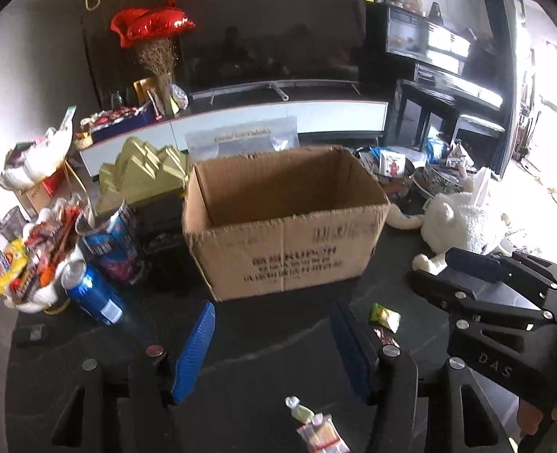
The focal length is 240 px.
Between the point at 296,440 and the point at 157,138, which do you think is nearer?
the point at 296,440

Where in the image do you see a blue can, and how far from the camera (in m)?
[93,291], 0.252 m

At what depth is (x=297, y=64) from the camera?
130.0 centimetres

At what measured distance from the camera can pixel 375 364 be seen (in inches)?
2.69

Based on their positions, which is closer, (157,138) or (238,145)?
(238,145)

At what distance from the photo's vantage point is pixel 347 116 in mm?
1308

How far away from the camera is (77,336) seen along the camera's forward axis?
0.27 meters

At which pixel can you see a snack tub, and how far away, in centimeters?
[112, 229], 28.1 centimeters

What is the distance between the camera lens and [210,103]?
4.145 ft

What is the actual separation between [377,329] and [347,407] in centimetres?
11.8

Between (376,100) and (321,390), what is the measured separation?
1.55m

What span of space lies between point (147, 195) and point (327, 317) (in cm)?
36.3

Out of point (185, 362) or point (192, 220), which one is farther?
point (192, 220)

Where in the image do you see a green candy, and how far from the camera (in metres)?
(384, 317), 0.297 metres

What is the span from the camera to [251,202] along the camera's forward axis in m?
0.40

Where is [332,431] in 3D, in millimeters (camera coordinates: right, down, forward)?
(66, 236, 196)

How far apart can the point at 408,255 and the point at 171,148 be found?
481mm

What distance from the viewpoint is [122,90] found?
3.842ft

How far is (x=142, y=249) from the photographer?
34.4 centimetres

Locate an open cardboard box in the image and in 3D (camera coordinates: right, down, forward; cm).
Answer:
[287,252], at (1.0, 3.0, 27.7)

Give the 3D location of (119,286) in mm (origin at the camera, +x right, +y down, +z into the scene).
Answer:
(-289, 104, 350)
